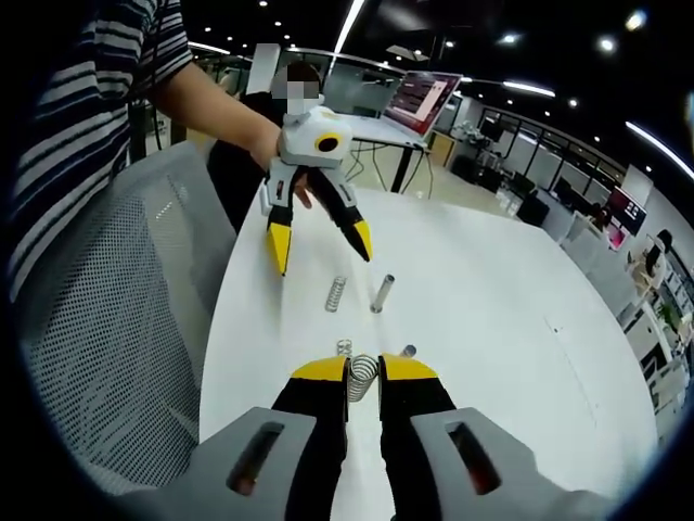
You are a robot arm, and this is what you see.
I need the depth offset of the surface at (473, 149) relative to the surface at (398, 337), please. Measure in centimetres. Leave out the unit. Answer: 384.2
What distance separates the surface at (279, 417) from the camera in centimetres? Leave out the unit. Answer: 5.3
What's the distance from my viewpoint to the surface at (454, 137) in centimetres? Leave out the unit. Answer: 412.2
Which is closer to where the photo was taken from, the surface at (372, 295) or the surface at (254, 398)? Answer: surface at (254, 398)
Taking 20cm as the threshold, is the surface at (503, 288) beyond it from the camera? (Y/N) Answer: Y
